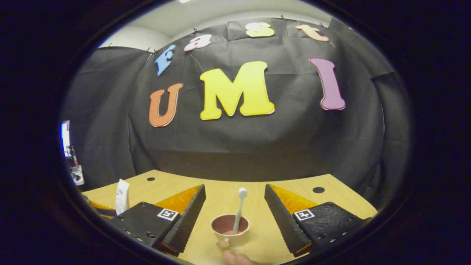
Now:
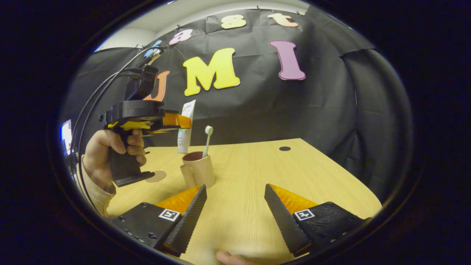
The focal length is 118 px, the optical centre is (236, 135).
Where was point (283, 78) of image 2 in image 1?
[325, 108]
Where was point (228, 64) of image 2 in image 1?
[260, 83]
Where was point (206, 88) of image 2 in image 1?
[230, 113]
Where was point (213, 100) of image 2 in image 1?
[239, 130]
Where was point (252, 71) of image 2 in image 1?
[289, 96]
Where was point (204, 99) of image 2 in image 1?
[226, 127]
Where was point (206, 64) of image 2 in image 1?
[231, 80]
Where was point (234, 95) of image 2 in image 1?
[267, 126]
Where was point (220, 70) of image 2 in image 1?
[249, 91]
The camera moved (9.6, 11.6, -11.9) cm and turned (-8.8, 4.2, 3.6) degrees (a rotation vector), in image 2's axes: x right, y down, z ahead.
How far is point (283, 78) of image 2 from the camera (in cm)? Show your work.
In image 1: (325, 108)
Lens distortion: too large to triangulate
Estimated depth ≈ 50.3 cm
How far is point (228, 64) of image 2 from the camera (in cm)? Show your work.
In image 1: (260, 83)
Lens distortion: too large to triangulate
Estimated depth ≈ 55.0 cm
